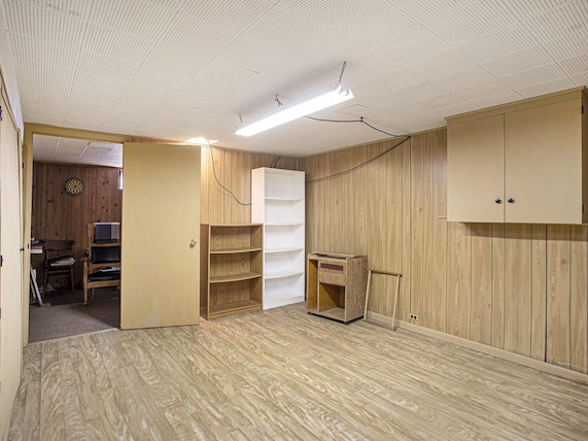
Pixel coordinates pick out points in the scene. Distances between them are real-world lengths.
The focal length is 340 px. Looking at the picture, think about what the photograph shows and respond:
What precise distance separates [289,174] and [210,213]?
1.43 meters

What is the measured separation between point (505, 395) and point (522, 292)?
1.06m

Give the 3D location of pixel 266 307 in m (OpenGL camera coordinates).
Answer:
(-0.41, -1.29, -5.06)

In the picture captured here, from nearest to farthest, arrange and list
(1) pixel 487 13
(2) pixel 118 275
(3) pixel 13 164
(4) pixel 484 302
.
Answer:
(1) pixel 487 13
(3) pixel 13 164
(4) pixel 484 302
(2) pixel 118 275

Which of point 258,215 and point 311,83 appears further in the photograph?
point 258,215

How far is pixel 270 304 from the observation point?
16.8ft

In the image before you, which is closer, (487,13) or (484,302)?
(487,13)

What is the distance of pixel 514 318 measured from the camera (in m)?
3.35

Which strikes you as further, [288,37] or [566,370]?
[566,370]

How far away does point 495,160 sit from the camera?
10.3 feet

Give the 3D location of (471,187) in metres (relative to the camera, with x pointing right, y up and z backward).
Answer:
(1.71, 0.32, -3.32)

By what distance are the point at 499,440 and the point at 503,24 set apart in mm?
2456

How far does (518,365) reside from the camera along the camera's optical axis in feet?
10.7

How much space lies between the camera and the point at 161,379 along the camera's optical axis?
2.88 metres

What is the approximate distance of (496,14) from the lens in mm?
1755

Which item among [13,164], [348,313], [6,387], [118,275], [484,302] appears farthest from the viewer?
[118,275]

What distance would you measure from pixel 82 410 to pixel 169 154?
9.25ft

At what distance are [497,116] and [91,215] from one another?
7.13m

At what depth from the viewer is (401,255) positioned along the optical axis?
4367mm

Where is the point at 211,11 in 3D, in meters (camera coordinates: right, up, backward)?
(-0.42, 1.05, -1.73)

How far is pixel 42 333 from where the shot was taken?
394 cm

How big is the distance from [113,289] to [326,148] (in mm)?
4743

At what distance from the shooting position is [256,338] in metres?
3.88
